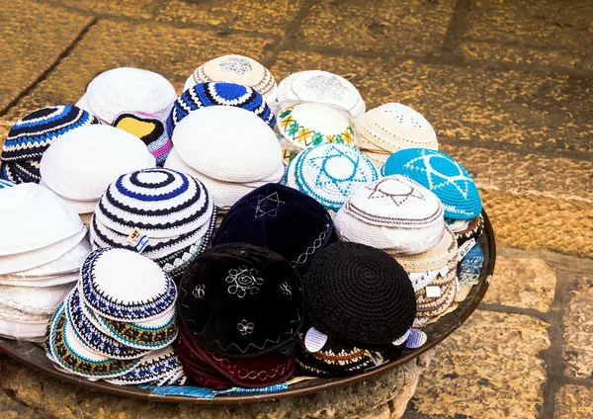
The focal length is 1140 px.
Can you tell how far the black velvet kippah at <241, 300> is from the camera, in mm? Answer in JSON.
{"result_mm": 1490}
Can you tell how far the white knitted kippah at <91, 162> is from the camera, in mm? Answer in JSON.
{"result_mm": 1659}
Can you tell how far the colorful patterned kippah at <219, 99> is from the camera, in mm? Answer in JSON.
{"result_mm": 1828}
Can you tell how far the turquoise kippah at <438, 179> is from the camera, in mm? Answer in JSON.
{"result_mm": 1758}
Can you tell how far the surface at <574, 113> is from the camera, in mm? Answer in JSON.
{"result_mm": 2735}
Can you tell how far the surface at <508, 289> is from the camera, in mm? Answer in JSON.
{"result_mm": 2430}
